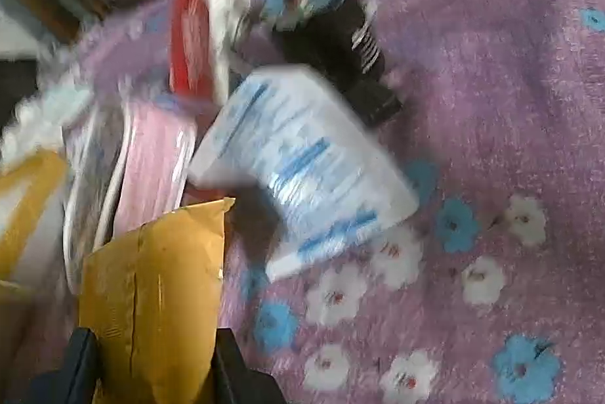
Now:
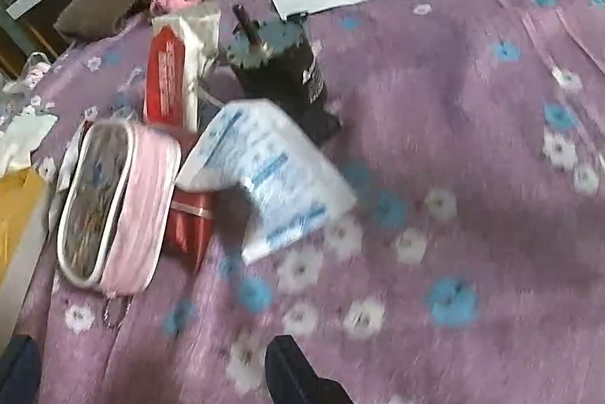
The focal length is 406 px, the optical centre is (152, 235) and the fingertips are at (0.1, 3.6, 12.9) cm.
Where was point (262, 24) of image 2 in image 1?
out of view
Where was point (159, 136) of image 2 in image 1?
[167, 116]
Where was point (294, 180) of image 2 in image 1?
[335, 175]
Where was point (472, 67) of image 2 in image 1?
[559, 35]
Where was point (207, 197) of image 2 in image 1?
[225, 193]
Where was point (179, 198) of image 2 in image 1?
[192, 192]
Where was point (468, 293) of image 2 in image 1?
[548, 361]
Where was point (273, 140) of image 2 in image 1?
[308, 122]
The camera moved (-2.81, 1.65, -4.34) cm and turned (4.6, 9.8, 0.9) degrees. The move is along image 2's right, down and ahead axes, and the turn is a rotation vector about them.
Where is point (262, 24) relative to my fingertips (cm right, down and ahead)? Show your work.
Match in image 1: out of view, so can't triangulate
Depth ~ 25.4 cm
Right of the camera ~ 7.9 cm
Down from the camera ~ -15.0 cm
Offset = (right, down, depth) - fingertips = (7.9, -15.0, 25.4) - (0.1, 3.6, 12.9) = (7.8, -18.6, 12.5) cm
Would closing now pinch that exact spot? no
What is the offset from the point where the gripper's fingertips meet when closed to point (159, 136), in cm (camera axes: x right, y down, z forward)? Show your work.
Match in image 1: (167, 116)
Lens distortion: small
With the camera's turn undone = (167, 116) rotated by (-4.6, -9.8, -0.9) degrees = (96, 150)
Disparity in x = 96 - 159 = -63 px
Pixels from centre = 96 - 152 = -56 px
Depth = (focal length * move right - pixels from centre * move ahead) / disparity = (406 * (-2.81) - (-56) * (-4.34)) / (-63) = (-1140.86 - 243.04) / (-63) = -1383.9 / (-63) = 22.0 cm
Right of the camera = (x - centre x) * depth / focal length = (159 - 152) * 22.0 / 406 = 0.4 cm
Down from the camera = (y - centre y) * depth / focal length = (136 - 235) * 22.0 / 406 = -5.4 cm
Offset = (right, down, depth) - fingertips = (0.4, -5.4, 22.0) - (0.1, 3.6, 12.9) = (0.3, -9.0, 9.1) cm
Would closing now pinch that exact spot? no
